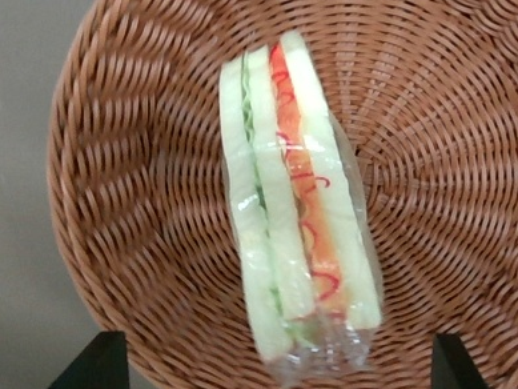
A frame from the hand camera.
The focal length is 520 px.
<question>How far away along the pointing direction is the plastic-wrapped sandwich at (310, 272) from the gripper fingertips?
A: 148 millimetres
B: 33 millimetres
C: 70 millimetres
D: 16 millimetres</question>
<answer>B: 33 millimetres</answer>
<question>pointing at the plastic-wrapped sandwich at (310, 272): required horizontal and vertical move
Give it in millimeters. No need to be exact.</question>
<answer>8 millimetres right, 11 millimetres up</answer>
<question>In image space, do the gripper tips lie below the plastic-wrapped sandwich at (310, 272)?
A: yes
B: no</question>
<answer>A: yes</answer>
